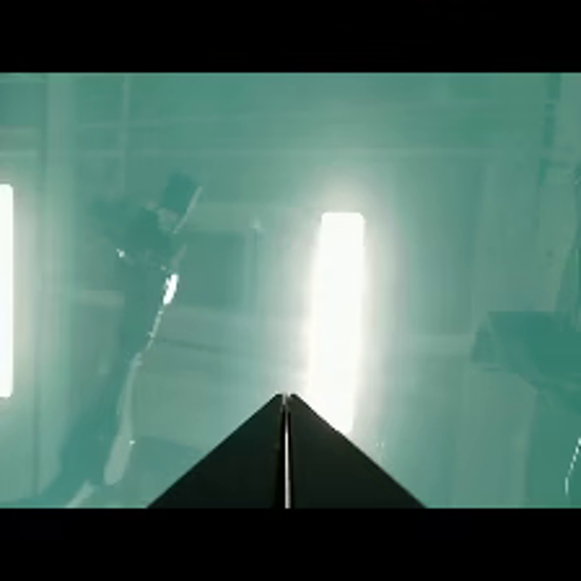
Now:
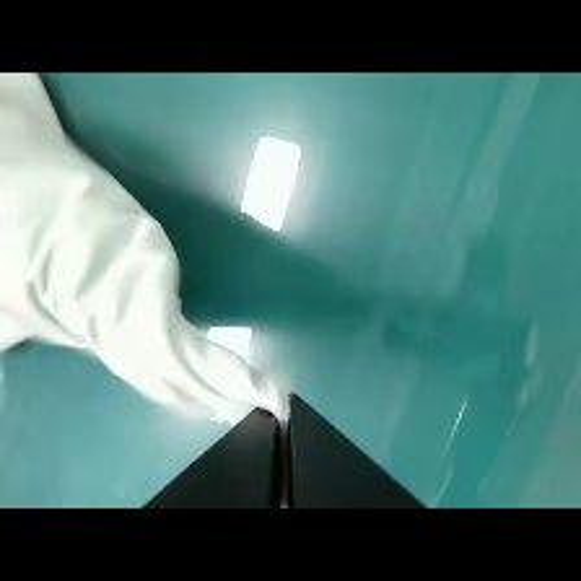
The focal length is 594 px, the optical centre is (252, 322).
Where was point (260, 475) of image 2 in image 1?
on the gripper
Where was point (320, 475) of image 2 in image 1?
on the gripper
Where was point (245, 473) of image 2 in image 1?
on the gripper
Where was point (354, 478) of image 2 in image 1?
on the gripper
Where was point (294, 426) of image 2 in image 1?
on the gripper
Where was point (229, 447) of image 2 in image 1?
on the gripper
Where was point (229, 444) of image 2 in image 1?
on the gripper
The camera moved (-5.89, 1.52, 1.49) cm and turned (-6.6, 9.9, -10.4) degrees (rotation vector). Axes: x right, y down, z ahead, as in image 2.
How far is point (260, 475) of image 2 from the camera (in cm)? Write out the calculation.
Match in image 1: it moves with the camera, so can't triangulate
Estimated depth ≈ 11.7 cm
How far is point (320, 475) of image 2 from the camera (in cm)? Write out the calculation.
Match in image 1: it moves with the camera, so can't triangulate
Estimated depth ≈ 11.6 cm
